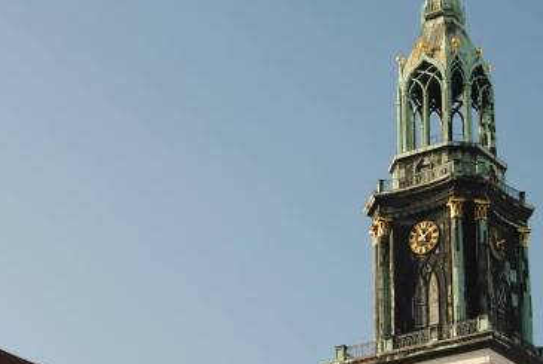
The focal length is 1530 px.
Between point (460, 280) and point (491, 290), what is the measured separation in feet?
3.71

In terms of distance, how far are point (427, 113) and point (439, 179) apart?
359 cm

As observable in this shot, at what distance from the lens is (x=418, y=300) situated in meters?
48.4

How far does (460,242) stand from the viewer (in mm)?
47861

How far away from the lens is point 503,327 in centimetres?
4803

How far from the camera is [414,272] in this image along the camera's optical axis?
48.7 m

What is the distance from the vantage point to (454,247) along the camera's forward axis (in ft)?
157

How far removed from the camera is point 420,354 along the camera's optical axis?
1851 inches

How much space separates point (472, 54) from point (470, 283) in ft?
29.5

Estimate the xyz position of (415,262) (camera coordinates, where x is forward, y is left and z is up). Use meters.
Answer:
(48.80, -4.59, -2.56)

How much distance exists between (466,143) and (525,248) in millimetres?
3972

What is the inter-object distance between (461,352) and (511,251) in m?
4.84

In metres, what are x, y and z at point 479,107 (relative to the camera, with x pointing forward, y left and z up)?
(51.93, -7.05, 2.52)

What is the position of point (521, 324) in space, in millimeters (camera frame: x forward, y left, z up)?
(48859, -7954, -4547)

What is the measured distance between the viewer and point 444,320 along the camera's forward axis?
4753cm

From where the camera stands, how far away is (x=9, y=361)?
33.1m

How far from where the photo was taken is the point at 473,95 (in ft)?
170

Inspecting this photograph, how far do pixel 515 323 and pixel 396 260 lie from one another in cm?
426
